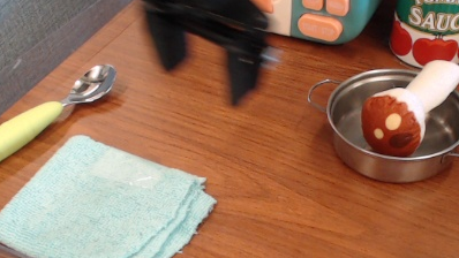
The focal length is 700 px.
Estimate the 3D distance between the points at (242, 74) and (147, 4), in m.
0.077
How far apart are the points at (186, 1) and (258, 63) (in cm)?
6.1
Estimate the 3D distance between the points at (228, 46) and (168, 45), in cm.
6.6
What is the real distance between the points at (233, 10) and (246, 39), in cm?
1.8
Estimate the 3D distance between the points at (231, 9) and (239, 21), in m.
0.010
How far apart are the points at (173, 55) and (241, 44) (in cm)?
7.9
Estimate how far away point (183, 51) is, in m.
0.477
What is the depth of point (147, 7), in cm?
43.5
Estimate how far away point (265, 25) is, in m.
0.397
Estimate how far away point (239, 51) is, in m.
0.408
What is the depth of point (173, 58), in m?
0.471
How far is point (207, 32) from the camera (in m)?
0.430
